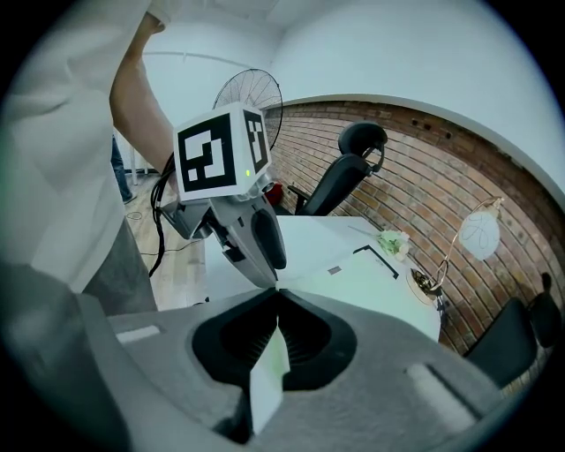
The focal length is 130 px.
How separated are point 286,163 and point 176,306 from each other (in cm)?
166.9

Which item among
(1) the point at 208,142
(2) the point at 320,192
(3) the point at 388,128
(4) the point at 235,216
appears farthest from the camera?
(3) the point at 388,128

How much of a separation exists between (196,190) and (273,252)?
130 millimetres

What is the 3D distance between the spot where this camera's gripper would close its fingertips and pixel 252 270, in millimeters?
32

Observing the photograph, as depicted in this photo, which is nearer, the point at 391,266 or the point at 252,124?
the point at 252,124

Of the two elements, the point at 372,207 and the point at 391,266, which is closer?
the point at 391,266

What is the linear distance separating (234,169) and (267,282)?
0.113 m

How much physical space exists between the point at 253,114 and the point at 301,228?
1.125 feet

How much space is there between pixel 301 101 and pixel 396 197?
121.2 cm

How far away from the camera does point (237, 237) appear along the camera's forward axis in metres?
0.114

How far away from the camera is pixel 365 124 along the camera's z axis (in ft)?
1.130

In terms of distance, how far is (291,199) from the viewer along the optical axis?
1.374 meters

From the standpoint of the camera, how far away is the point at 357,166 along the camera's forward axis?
383 millimetres

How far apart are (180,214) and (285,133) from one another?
172.5 cm

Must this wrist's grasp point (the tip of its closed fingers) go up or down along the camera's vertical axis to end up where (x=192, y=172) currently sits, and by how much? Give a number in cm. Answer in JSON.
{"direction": "up", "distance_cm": 9.2}

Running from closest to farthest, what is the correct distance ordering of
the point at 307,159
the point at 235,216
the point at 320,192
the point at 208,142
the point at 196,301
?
the point at 208,142, the point at 235,216, the point at 320,192, the point at 196,301, the point at 307,159

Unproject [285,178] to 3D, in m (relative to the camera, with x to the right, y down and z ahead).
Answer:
(0.062, -0.499, 1.473)

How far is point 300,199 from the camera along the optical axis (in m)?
1.055

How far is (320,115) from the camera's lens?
3.127ft

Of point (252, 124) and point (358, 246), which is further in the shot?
point (358, 246)

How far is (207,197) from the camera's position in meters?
0.094

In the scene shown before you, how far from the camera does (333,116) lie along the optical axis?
0.851m

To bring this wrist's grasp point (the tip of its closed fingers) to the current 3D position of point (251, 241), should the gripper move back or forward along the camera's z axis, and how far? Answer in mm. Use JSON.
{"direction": "forward", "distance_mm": 19}

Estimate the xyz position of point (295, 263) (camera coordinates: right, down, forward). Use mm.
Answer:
(33, 89, 281)

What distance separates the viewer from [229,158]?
8.2cm

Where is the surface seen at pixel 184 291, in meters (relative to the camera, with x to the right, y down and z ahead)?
(-0.706, 0.515, 0.798)

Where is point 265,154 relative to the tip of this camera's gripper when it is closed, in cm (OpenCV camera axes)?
(-0.8, -12.0, 1.7)
